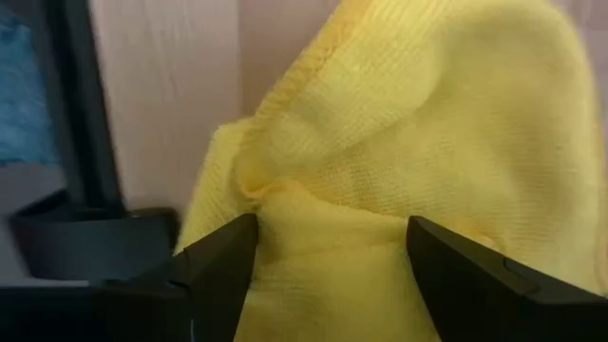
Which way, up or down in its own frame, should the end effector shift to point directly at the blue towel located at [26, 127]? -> For pointing at the blue towel located at [26, 127], the required vertical shift in the tool frame is up.
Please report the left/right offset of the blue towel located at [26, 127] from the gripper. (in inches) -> Maybe 4.3 in to the left.
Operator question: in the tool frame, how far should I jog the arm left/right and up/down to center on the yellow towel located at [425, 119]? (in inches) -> Go 1.2 in to the right and 1.4 in up.
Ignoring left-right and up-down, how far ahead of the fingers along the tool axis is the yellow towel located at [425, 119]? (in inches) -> About 0.3 in along the axis.
